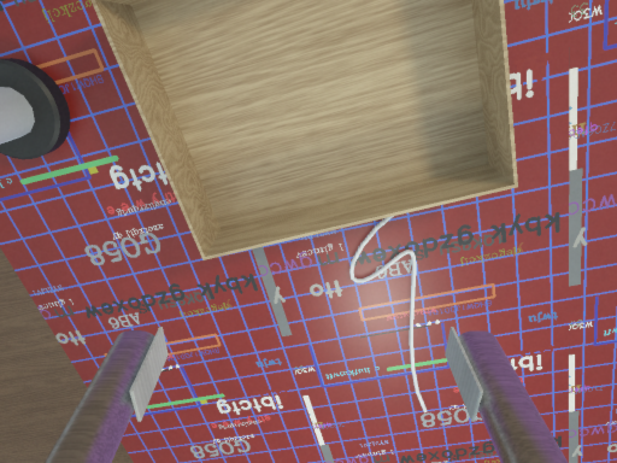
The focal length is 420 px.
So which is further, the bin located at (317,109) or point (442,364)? That would be point (442,364).
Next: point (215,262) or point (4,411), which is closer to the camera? Point (215,262).
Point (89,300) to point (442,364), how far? Close to 16.9 inches.
